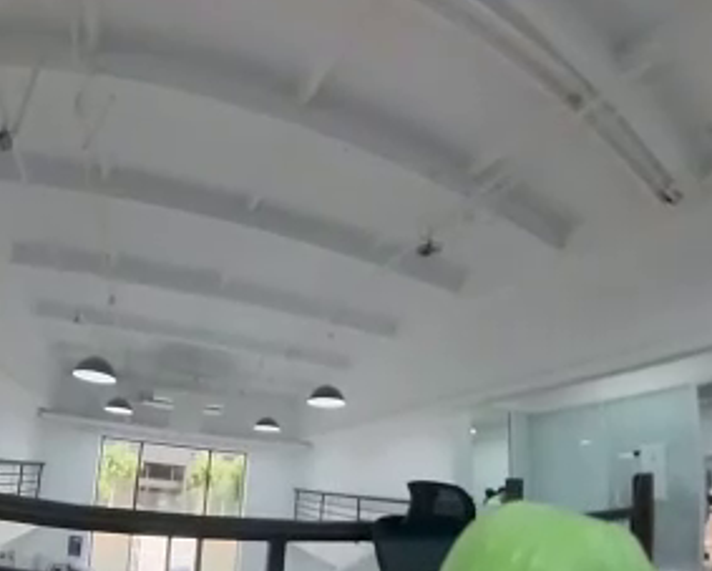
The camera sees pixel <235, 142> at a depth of 10.3 ft.
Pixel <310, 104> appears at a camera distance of 9.1 ft.
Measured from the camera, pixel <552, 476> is 15.8 ft away.
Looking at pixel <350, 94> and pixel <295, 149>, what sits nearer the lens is pixel <350, 94>.
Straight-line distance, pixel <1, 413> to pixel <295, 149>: 17.4 ft.
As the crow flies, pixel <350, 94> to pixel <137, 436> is 19.0 ft.
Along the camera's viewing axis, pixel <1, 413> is 12.4 ft out.
